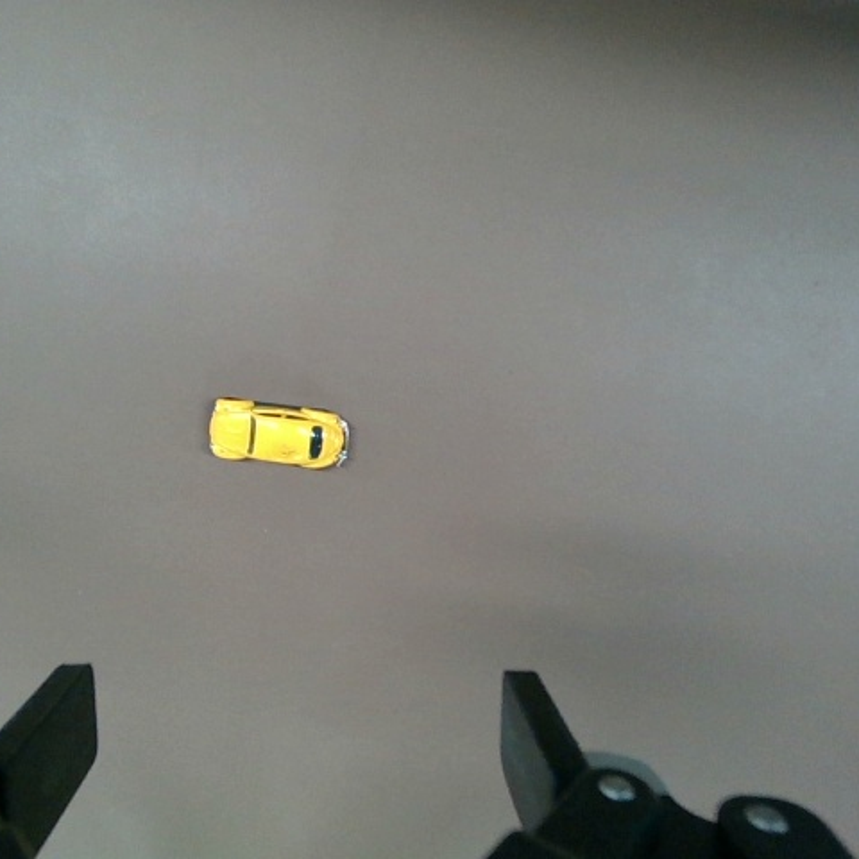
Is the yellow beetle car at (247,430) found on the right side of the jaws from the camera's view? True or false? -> False.
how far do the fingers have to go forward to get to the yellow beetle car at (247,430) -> Around 0.37 meters forward.
